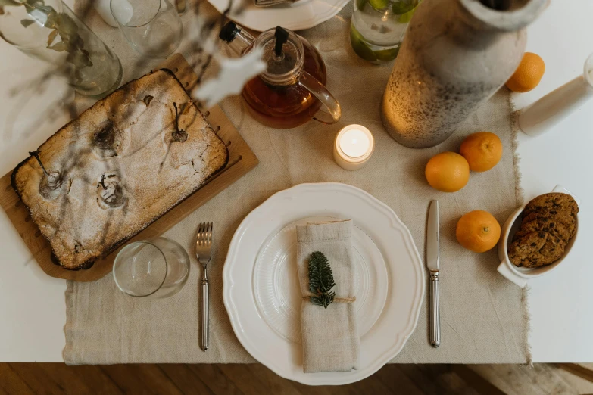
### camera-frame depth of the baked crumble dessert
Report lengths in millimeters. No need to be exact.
791 mm

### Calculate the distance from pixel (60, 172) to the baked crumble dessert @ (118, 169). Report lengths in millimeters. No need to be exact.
87 mm

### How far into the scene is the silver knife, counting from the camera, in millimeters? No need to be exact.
783 mm

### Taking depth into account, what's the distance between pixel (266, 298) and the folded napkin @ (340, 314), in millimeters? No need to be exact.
113 mm

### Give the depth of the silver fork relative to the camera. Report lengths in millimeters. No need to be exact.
797 mm

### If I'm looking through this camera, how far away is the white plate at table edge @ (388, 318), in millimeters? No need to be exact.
765 mm

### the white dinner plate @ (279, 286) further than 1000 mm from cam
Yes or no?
no

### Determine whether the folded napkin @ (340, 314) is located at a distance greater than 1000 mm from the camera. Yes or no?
no

